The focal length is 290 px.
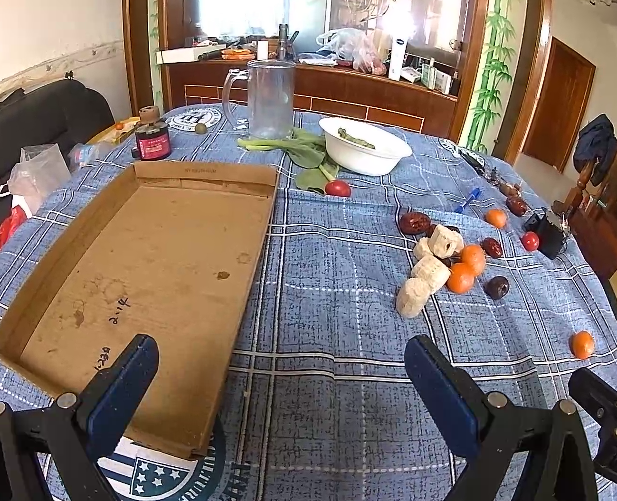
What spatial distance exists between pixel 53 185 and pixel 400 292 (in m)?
0.853

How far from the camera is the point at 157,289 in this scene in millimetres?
232

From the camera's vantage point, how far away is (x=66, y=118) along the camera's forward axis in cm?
79.1

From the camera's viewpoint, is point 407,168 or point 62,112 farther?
point 62,112

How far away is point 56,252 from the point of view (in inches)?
8.31

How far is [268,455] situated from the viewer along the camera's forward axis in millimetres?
153

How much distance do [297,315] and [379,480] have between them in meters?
0.146

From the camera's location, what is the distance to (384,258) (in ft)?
0.996

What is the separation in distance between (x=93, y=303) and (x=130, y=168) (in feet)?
0.663

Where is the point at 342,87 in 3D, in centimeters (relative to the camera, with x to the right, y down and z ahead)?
(12.6, -54.9, 87.2)

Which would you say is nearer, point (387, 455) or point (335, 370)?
point (387, 455)

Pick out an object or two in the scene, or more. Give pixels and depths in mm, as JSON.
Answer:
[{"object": "empty cardboard tray", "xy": [151, 272], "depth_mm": 245}]

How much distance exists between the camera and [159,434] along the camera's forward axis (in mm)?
148

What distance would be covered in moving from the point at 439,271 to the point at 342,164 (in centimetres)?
23.2

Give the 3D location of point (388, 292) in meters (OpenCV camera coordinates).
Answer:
(0.076, 0.039, 0.266)

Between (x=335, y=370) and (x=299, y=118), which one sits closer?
(x=335, y=370)

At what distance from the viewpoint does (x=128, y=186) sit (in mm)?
325

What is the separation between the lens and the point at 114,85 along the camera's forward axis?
1.131 metres
